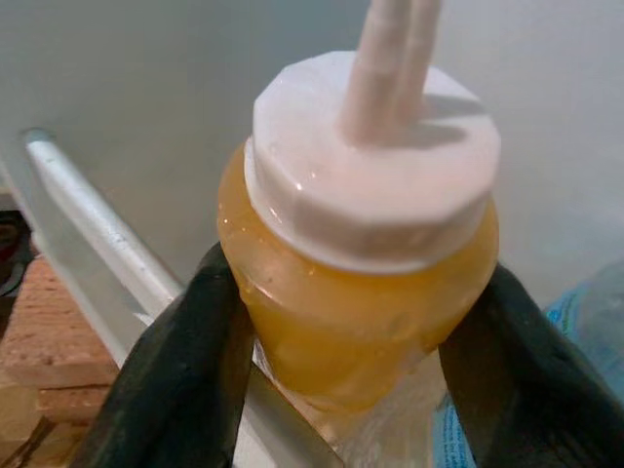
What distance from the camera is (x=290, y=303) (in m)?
0.06

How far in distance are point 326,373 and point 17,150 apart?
0.425 feet

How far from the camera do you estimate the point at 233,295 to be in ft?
0.22

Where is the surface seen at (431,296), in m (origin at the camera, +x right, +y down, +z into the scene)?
(0.019, 0.011, 0.061)

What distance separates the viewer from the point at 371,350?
0.06 metres

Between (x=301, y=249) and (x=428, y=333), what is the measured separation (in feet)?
0.08

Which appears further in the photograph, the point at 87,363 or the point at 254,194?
the point at 87,363

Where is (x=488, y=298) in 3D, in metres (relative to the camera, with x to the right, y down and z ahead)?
(0.030, 0.012, 0.066)

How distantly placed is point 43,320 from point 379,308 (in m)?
0.29

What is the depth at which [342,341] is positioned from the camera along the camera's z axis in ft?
0.20

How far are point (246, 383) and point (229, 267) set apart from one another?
2.4 cm

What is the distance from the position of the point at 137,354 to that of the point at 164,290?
0.108ft

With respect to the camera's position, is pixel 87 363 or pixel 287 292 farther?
pixel 87 363

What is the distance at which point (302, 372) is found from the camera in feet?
0.26

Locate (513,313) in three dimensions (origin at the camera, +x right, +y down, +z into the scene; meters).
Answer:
(0.033, 0.014, 0.063)

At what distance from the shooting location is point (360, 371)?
71mm

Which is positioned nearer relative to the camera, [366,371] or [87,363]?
[366,371]

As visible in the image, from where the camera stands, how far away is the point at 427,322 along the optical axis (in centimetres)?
6.1

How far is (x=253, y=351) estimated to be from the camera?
0.08 meters

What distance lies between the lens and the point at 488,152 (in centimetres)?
5.9
